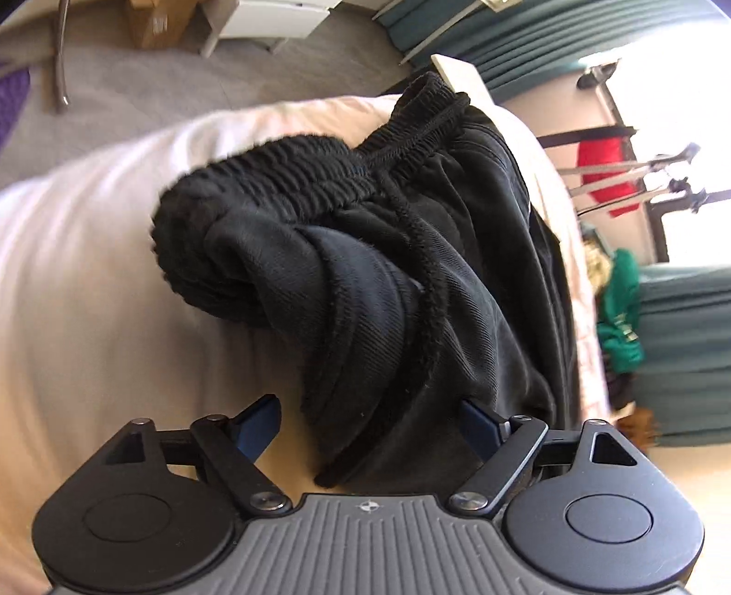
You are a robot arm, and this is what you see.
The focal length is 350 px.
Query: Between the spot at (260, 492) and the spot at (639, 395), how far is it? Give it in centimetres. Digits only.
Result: 235.1
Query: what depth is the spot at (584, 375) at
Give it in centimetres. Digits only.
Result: 62.2
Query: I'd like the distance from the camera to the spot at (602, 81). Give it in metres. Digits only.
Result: 1.142
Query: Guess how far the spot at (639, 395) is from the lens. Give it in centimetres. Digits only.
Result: 156.7
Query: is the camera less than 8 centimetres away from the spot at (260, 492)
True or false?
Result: true
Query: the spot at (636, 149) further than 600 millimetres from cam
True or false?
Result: true
